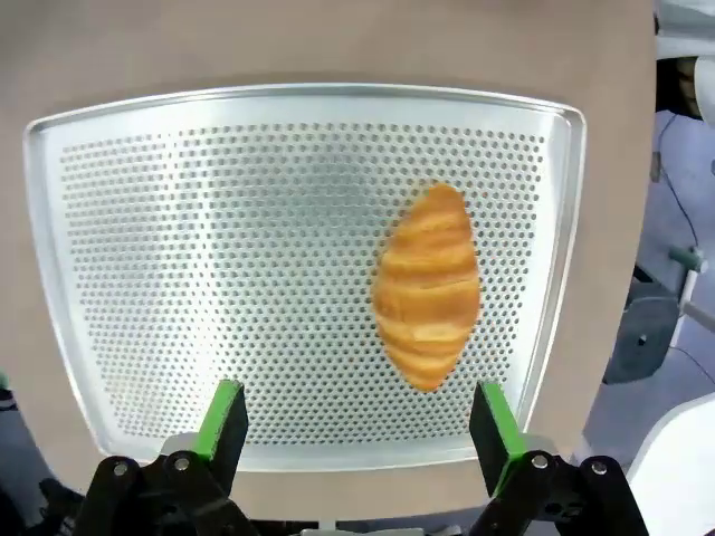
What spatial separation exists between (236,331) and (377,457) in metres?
0.168

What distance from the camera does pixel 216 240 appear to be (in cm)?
26.3

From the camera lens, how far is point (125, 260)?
0.860 ft

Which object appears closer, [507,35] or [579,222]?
[507,35]

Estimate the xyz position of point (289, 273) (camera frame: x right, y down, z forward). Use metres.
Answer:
(-0.047, -0.002, 0.276)

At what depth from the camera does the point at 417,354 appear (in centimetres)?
25.7

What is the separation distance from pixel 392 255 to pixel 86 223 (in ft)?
0.729

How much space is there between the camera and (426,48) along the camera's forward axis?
0.231 meters

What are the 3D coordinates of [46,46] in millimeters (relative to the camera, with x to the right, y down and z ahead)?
(-234, -172, 201)

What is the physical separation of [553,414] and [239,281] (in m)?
0.309

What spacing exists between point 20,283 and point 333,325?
27.5 cm

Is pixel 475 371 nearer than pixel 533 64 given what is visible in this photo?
No

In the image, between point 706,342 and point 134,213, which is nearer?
point 134,213

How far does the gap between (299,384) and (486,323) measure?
0.500ft

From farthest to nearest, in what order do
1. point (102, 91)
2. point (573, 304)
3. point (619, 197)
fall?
point (573, 304)
point (619, 197)
point (102, 91)

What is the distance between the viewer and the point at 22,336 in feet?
0.914

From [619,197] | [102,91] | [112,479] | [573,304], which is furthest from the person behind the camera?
[573,304]

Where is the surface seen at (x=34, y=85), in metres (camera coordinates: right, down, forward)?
(-0.246, -0.144, 0.210)

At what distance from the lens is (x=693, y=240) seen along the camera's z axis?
131.4 cm

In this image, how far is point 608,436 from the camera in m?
1.617

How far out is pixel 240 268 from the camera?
10.67 inches

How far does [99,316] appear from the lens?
27.5 centimetres

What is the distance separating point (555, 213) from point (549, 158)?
0.137 feet
